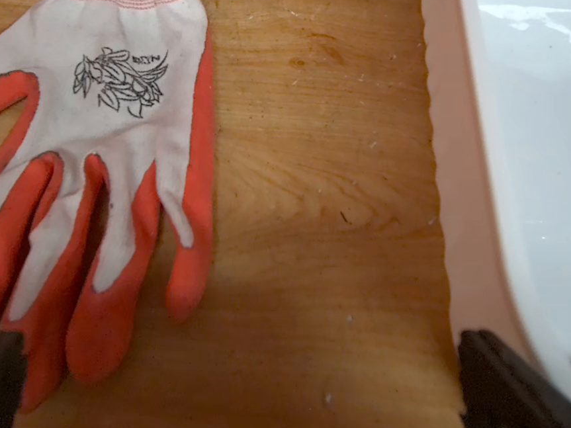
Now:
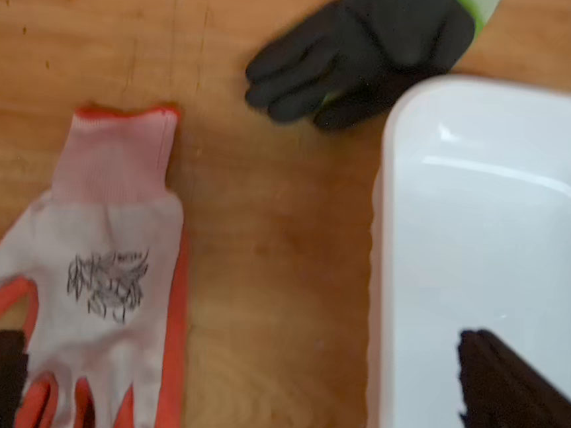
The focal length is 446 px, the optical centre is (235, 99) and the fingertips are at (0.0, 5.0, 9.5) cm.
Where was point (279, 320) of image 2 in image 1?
[323, 124]
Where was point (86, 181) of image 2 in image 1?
out of view
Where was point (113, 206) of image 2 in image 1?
[126, 11]
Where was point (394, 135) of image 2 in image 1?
out of view
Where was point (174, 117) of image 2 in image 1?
out of view
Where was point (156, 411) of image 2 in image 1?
[184, 186]
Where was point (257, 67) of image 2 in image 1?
out of view
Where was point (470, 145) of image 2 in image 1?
out of view
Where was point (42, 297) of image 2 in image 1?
[43, 93]
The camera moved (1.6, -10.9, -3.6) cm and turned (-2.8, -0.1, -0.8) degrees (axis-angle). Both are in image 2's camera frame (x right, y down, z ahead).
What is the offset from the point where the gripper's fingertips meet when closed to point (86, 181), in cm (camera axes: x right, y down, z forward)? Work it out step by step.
In image 1: out of view, so can't triangulate
Depth ≈ 25.3 cm
Right of the camera ≈ -8.5 cm
Down from the camera ≈ 4.4 cm
From the fingertips = (right, down, depth) - fingertips = (-8.5, 4.4, 25.3) - (0.0, 5.0, 9.5) = (-8.5, -0.6, 15.8) cm
Would closing now pinch that exact spot? no
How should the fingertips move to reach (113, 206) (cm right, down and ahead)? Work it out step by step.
In image 1: (126, 11)
Lens distortion: small
Without the rotation = (126, 11) rotated by (2.8, 0.1, 0.8) degrees = (127, -13)
Parallax in y = -13 - 206 = -219 px
Pixels from centre = -13 - 99 = -112 px
Depth = (focal length × move down - pixels from centre × move ahead) / parallax = (446 × (-10.9) - (-112) × (-3.6)) / (-219) = (-4861.4 - 403.2) / (-219) = -5264.6 / (-219) = 24.0 cm
Right of the camera ≈ -6.6 cm
Down from the camera ≈ 5.4 cm
From the fingertips = (right, down, depth) - fingertips = (-6.6, 5.4, 24.0) - (0.0, 5.0, 9.5) = (-6.6, 0.4, 14.5) cm
Would closing now pinch that exact spot? no
